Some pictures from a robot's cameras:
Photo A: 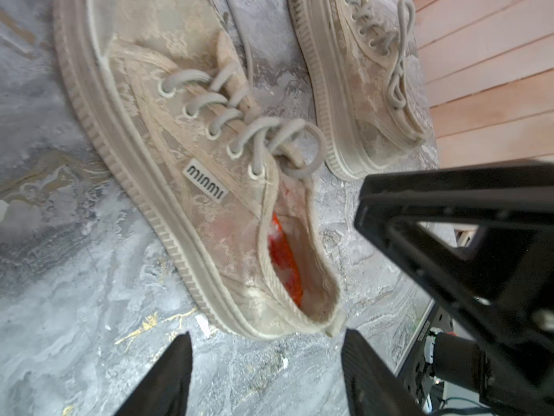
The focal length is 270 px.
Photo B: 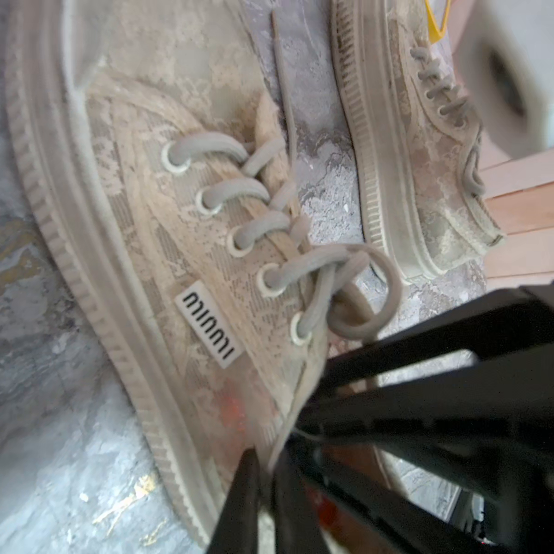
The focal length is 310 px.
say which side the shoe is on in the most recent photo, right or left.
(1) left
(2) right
1
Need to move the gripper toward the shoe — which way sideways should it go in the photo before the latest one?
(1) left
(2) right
2
